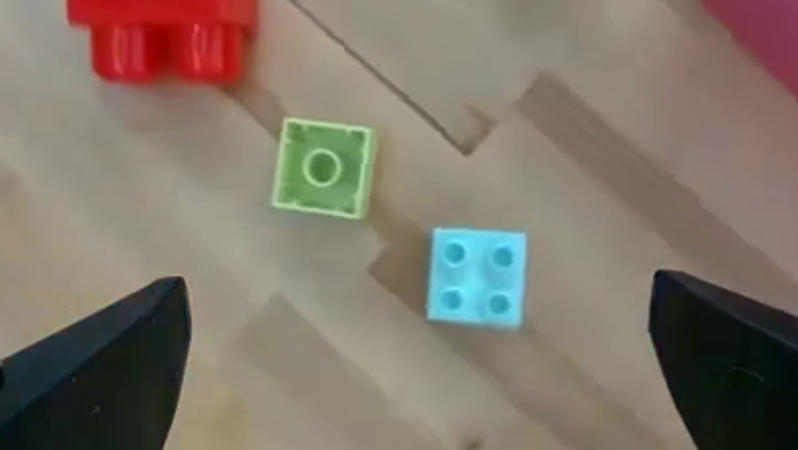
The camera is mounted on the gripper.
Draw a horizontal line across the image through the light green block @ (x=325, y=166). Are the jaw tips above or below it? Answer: below
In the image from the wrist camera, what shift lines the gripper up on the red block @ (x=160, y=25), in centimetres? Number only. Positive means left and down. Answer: +8.7, -3.1
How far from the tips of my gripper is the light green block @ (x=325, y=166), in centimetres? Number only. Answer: 13.2
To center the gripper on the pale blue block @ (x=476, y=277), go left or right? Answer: right
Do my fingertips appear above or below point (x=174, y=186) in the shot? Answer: below
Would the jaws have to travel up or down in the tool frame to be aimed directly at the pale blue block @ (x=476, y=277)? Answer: down
